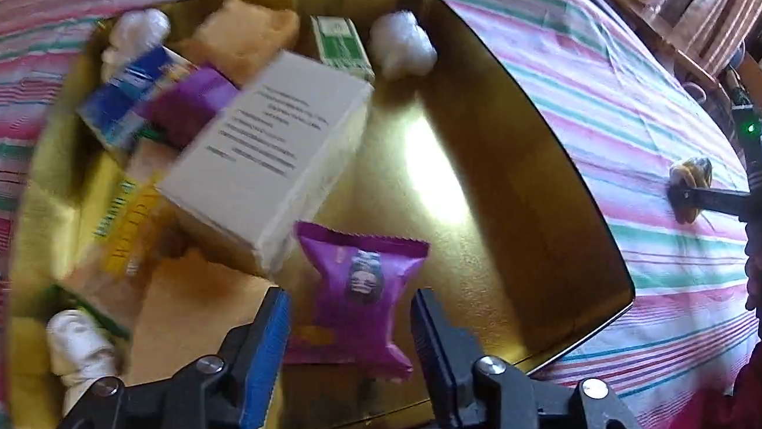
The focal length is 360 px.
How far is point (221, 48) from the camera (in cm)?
20.3
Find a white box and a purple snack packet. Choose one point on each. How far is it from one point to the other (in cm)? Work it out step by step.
White box: at (268, 160), depth ~ 13.8 cm
Purple snack packet: at (365, 274), depth ~ 13.8 cm
Offset in the image plane ~ 5.8 cm
Depth offset = 13.8 - 13.8 = 0.0 cm
Total distance = sqrt(offset in the image plane**2 + depth offset**2) = sqrt(5.8**2 + 0.0**2) = 5.8 cm
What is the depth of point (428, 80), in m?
0.272
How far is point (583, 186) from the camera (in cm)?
16.1
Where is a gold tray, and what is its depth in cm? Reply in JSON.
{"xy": [459, 166], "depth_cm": 22.8}
